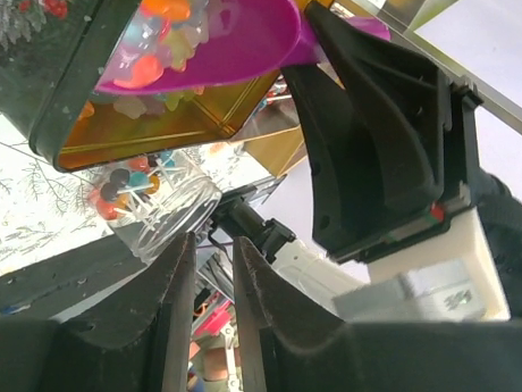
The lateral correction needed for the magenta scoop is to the right.
